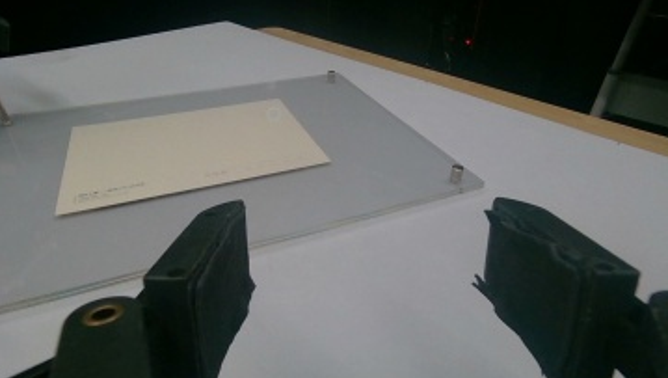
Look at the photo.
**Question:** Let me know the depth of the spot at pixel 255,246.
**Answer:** The distance from the camera to the spot at pixel 255,246 is 9.0in.

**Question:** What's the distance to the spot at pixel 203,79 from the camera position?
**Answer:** In camera coordinates, the spot at pixel 203,79 has a depth of 17.8in.

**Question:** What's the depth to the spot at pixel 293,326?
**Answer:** The spot at pixel 293,326 has a depth from the camera of 7.3in.

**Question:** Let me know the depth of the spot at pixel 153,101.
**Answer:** The depth of the spot at pixel 153,101 is 15.5in.

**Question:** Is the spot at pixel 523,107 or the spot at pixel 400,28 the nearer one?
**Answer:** Of the spot at pixel 523,107 and the spot at pixel 400,28, nearest the camera position is the spot at pixel 523,107.

